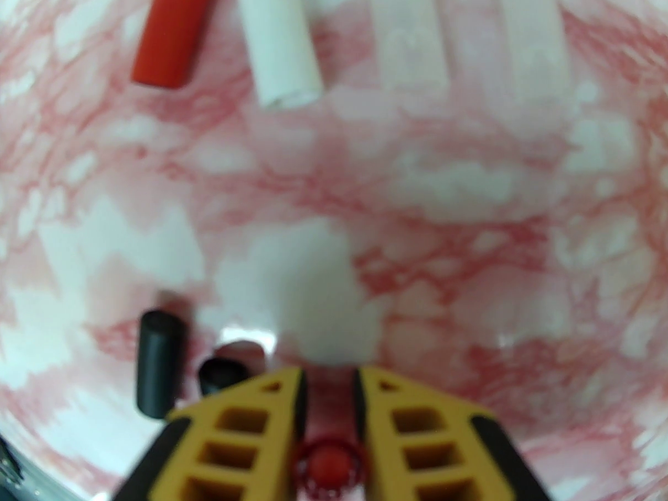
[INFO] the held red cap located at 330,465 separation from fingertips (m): 0.028
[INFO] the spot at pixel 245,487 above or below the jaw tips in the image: below
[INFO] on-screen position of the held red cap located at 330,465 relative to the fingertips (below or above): below
